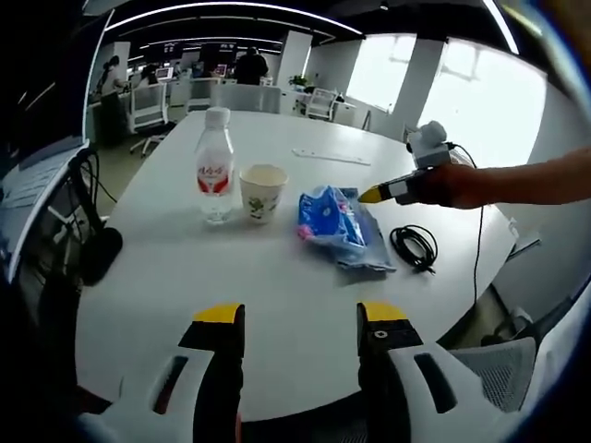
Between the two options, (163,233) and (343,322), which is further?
(163,233)

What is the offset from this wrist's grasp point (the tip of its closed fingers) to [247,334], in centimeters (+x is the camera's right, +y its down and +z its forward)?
(-5.6, 7.5, 5.8)

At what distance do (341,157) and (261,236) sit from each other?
1.542ft

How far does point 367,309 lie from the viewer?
9.8 cm

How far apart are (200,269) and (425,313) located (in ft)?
1.128

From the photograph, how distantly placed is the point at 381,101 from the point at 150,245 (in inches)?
161.83

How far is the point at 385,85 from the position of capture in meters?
2.889

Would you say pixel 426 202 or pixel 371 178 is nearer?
pixel 426 202

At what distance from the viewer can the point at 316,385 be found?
151 mm

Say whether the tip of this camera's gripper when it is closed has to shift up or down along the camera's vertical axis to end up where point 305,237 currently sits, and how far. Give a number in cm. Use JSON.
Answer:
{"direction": "up", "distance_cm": 2.5}

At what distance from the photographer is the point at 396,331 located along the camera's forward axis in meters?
0.074

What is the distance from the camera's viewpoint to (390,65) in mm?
2634

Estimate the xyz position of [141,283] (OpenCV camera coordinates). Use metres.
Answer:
(-0.207, 0.083, 0.180)

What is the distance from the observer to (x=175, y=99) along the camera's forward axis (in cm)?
343.4

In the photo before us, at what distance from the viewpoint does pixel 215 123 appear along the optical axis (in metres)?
0.198

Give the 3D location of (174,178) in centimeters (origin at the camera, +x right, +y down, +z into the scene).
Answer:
(-27.9, -9.1, 35.6)

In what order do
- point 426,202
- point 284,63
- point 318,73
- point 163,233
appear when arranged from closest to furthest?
point 163,233 → point 426,202 → point 284,63 → point 318,73

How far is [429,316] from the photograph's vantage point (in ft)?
0.784

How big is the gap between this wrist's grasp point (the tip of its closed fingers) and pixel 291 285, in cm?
12.6

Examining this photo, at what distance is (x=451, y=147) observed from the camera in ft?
0.777

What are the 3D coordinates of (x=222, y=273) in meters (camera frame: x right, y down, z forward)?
(-0.102, 0.069, 0.232)

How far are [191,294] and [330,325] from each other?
17.2cm

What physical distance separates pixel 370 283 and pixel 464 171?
0.234m

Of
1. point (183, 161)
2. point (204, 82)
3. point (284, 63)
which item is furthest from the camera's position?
point (284, 63)

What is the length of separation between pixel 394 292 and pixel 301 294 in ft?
0.494

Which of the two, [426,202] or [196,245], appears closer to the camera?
[196,245]

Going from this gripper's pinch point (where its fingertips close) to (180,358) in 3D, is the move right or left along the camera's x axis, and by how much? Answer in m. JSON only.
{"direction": "left", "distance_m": 0.046}
